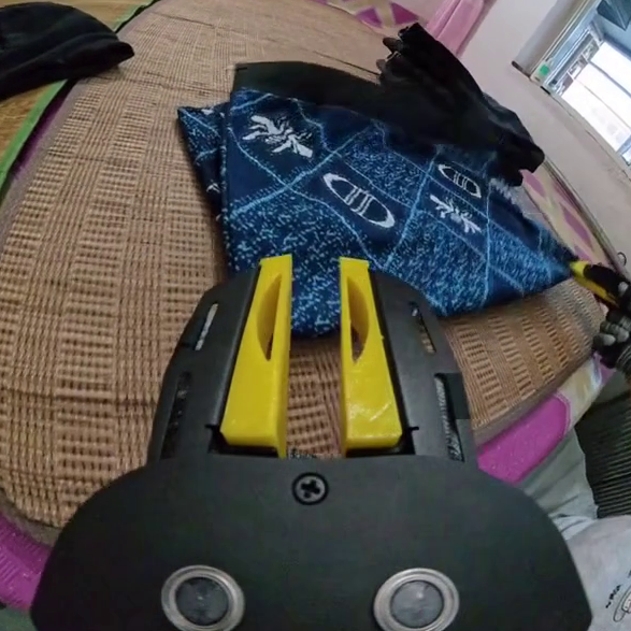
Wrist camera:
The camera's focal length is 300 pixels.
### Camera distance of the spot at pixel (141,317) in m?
roughly 0.194 m

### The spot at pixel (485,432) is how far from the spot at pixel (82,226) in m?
roughly 0.409 m

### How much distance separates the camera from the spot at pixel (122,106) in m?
roughly 0.258 m

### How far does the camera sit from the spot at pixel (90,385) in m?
roughly 0.160 m

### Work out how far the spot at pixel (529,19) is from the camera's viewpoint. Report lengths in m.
roughly 0.867 m

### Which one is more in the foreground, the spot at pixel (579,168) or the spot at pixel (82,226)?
the spot at pixel (82,226)

